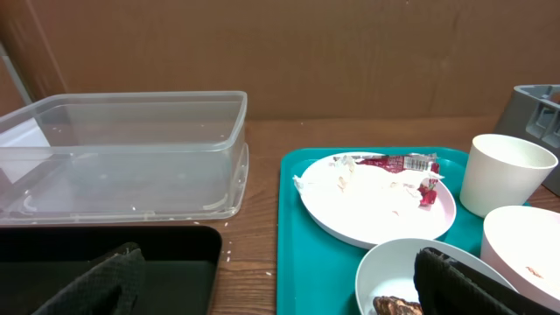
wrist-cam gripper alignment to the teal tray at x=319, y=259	Right 4.1 centimetres; down 15.2 centimetres
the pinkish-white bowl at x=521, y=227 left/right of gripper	Right
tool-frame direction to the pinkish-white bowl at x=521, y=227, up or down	Down
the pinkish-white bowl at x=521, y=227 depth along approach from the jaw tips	15.2 centimetres
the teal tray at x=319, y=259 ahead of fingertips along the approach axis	14.8 centimetres
